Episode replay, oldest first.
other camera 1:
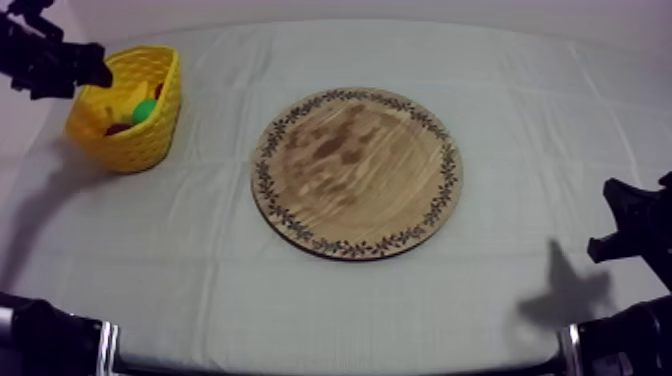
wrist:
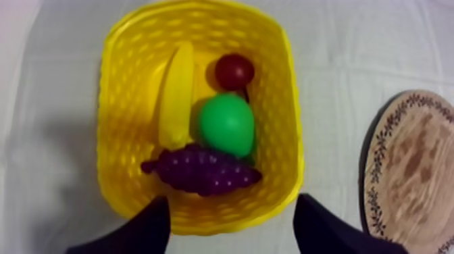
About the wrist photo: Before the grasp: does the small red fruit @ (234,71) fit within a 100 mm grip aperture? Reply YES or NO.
YES
